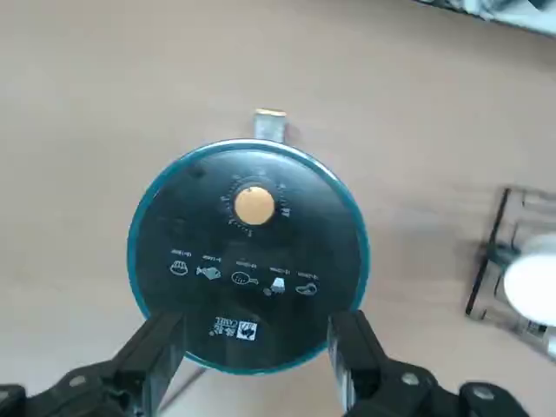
- the small round tan-gold knob breadth (mm): 31
- measured depth of the small round tan-gold knob (mm): 260
